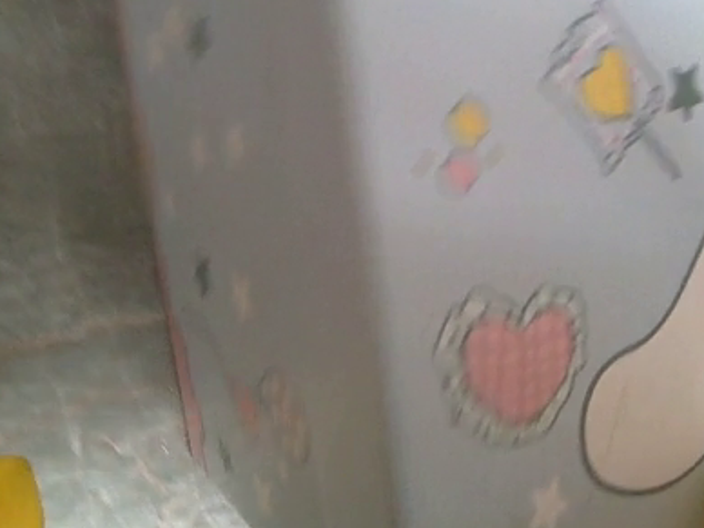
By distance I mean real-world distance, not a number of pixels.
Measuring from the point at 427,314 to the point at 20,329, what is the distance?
0.078 metres

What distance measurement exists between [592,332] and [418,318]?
0.073 feet

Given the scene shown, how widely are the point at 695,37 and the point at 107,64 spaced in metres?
0.086

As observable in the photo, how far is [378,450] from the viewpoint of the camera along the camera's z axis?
6.6 centimetres

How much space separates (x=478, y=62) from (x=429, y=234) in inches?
0.63

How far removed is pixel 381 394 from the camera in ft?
0.208

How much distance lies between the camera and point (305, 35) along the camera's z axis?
6.1 cm

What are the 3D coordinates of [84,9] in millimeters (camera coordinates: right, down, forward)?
(-42, -40, 111)

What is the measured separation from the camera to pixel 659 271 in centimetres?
7.8

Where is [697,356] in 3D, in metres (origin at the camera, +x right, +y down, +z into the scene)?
(0.041, 0.011, 0.084)

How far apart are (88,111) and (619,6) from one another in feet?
0.270

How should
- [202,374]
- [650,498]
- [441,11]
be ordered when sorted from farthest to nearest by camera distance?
1. [202,374]
2. [650,498]
3. [441,11]

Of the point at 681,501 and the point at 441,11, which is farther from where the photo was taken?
the point at 681,501

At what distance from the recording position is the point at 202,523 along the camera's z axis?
0.137 meters

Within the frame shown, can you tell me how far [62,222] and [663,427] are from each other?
9.2 centimetres

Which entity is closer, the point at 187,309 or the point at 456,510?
the point at 456,510

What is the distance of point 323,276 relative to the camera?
0.226ft

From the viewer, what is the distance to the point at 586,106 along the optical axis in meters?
0.069

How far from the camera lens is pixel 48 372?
0.118 meters

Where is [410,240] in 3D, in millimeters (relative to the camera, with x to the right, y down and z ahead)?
(5, -2, 62)

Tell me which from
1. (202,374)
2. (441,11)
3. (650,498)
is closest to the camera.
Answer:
(441,11)

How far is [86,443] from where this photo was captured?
0.123 metres

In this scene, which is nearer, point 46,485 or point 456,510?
point 456,510
